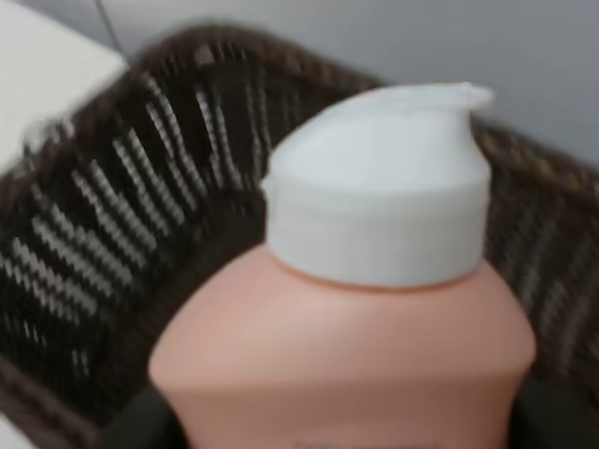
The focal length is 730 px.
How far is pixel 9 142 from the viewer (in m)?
0.46

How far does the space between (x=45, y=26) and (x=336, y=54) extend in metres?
0.22

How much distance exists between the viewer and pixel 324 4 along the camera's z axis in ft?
1.38

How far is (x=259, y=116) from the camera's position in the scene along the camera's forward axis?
16.07 inches

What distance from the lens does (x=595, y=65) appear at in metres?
0.36

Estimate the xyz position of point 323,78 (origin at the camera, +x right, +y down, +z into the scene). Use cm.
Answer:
(1.2, -7.3, 36.6)

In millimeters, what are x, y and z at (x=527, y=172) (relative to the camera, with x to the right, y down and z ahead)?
(106, -24, 340)

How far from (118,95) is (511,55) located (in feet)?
0.68

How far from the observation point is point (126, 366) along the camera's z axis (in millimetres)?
390

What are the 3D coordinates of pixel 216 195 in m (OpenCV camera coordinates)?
(-0.050, -0.017, 0.439)

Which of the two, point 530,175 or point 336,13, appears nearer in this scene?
point 530,175

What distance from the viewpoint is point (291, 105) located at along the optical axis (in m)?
0.39

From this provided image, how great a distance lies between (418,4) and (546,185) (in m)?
0.12

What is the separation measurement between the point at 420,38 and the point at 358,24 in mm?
38

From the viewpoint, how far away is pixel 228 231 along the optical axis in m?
0.43

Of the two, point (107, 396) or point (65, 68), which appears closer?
point (107, 396)

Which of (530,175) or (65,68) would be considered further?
(65,68)

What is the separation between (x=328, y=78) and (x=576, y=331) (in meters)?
0.18

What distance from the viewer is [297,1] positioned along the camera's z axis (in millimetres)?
431

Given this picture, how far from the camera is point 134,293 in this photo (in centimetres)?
41.3
